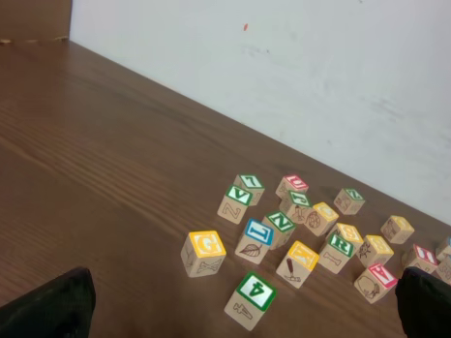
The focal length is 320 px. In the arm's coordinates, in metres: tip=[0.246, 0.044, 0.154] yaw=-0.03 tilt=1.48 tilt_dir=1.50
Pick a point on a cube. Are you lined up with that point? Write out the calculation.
Cube: at (203, 252)
Where the gripper would land if it went straight down: below the picture
Gap right in the picture ≈ 0.017 m
Gap up in the picture ≈ 0.140 m
Picture right, in the arm's axes = (cos(yaw), sin(yaw)) = (cos(-0.03), sin(-0.03)) = (1.000, -0.030)
Picture up, in the arm's axes = (-sin(yaw), cos(yaw)) = (0.030, 1.000)
Move = gap right × picture right + gap up × picture up = 0.017 × (1.000, -0.030) + 0.140 × (0.030, 1.000) = (0.021, 0.139) m
Target = tip + move = (0.246, 0.044) + (0.021, 0.139) = (0.267, 0.183) m
Distance to move = √(0.021² + 0.139²) = 0.141 m
Lined up (within 0.02 m)? 0.141 ≥ 0.02, so no
